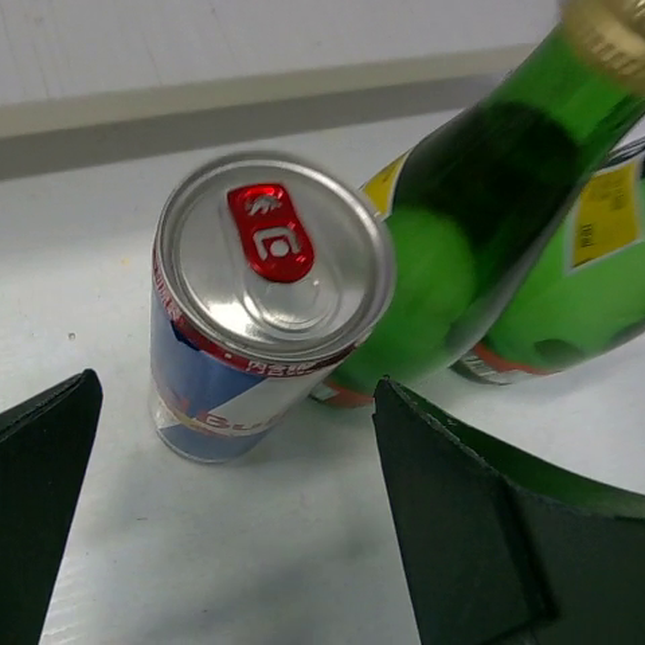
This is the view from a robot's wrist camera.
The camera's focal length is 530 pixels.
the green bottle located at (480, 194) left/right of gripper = right
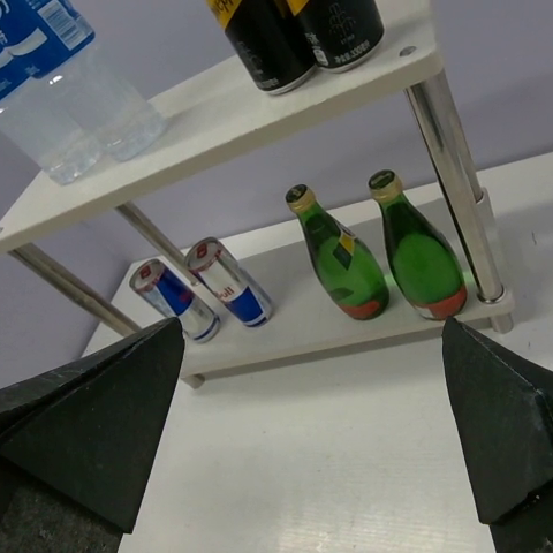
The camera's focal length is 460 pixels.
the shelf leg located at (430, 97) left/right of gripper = right
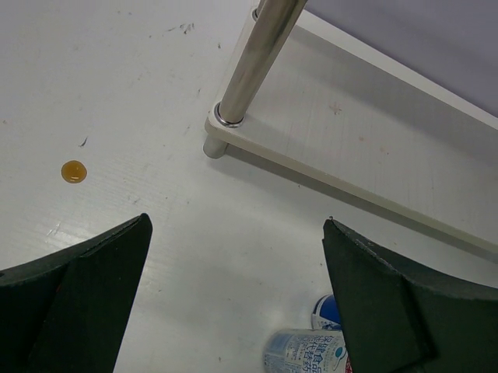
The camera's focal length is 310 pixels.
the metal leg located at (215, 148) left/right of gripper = left
